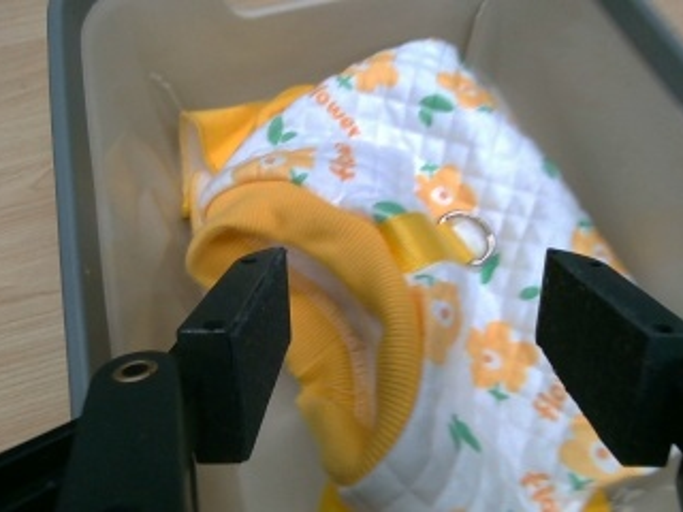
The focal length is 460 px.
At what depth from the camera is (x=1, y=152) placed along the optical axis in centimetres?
24.5

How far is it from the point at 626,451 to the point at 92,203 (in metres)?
0.143

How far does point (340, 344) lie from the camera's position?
5.99 inches

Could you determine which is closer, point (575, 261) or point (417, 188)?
point (575, 261)

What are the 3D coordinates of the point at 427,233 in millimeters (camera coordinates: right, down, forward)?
(30, -8, 156)

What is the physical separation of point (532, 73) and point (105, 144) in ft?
0.607

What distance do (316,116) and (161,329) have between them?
10.3 centimetres

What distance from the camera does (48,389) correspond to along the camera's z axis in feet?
0.641

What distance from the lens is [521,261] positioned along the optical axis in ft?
0.580

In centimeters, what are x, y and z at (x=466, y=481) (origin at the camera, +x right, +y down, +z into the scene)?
(3.5, 6.2, 12.5)

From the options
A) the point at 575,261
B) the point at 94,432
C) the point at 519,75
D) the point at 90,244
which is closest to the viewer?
the point at 94,432

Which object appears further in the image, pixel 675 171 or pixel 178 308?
pixel 178 308

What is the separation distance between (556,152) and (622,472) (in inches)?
5.53

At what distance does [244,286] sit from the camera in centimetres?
8.5

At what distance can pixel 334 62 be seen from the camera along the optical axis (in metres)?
0.233

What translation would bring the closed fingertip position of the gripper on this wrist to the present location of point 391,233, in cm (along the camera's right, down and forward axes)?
(-0.1, -1.5, 3.8)

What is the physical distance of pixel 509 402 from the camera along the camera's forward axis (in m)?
0.157

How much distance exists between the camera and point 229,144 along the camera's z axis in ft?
0.704

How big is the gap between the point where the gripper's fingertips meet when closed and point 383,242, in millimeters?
39

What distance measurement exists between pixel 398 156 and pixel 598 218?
0.094 meters

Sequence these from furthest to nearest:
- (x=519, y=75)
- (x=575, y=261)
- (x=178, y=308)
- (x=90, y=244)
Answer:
1. (x=519, y=75)
2. (x=178, y=308)
3. (x=90, y=244)
4. (x=575, y=261)

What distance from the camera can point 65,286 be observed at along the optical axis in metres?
0.120

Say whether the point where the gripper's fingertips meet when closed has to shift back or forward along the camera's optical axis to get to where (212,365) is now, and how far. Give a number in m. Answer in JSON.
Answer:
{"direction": "back", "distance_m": 0.041}

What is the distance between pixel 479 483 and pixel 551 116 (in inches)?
6.47

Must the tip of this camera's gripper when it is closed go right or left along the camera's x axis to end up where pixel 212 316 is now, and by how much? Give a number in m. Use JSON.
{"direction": "left", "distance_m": 0.037}

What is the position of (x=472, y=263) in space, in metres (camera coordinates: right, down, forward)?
(0.053, 0.003, 0.183)

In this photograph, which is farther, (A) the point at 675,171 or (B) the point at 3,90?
(B) the point at 3,90
